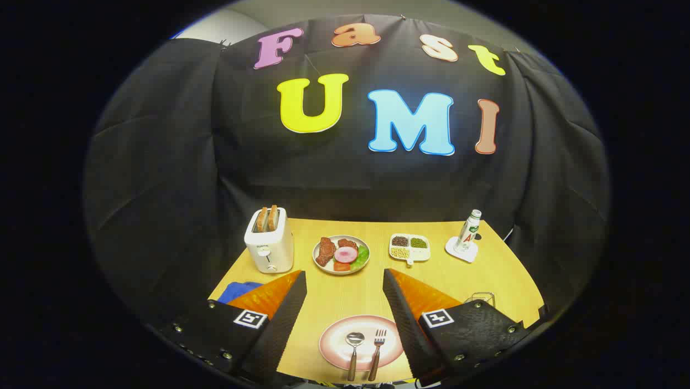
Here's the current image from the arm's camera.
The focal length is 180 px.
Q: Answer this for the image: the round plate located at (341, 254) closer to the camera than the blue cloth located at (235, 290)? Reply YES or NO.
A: NO
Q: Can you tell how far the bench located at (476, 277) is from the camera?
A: 42.5 centimetres
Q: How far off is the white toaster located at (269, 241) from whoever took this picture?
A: 41.5 centimetres
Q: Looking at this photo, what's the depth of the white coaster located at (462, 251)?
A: 55.6 centimetres
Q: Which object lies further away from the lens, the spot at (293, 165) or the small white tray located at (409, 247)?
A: the spot at (293, 165)
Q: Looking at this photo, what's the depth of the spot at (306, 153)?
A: 69.2 centimetres
